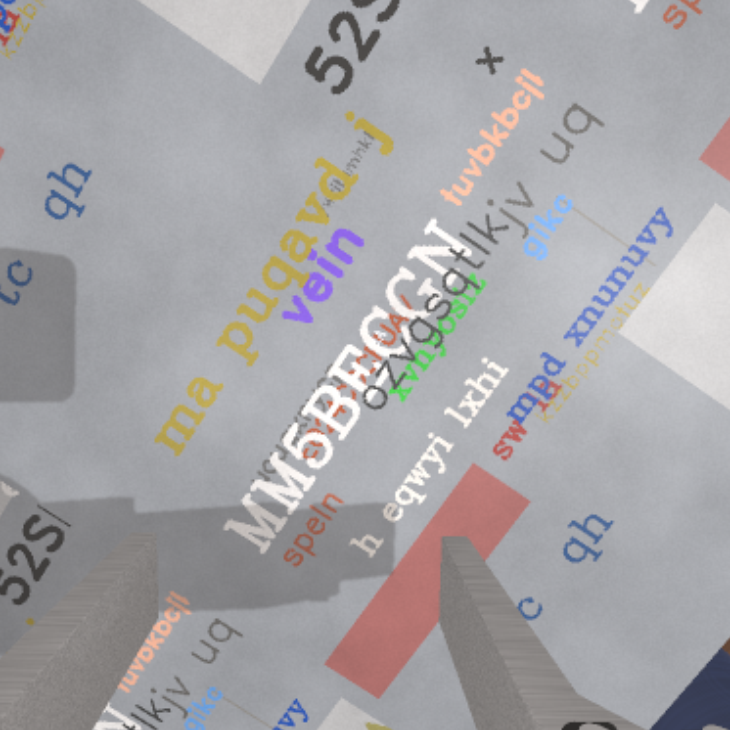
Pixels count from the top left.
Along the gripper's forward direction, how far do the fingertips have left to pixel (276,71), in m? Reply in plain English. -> Counting only the direction the gripper points, pixel (276,71) is ahead of the jaw tips by 0.023 meters.
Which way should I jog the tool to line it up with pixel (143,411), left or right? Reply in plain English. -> To bring the tool in line with pixel (143,411), nudge it left.
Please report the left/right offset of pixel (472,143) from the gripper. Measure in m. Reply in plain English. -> Taken left-right from the claw, pixel (472,143) is located 0.047 meters to the right.
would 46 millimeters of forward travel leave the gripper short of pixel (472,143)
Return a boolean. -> False
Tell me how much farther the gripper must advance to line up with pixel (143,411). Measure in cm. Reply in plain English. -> The approach-axis offset between the TCP and pixel (143,411) is 2.6 centimeters.
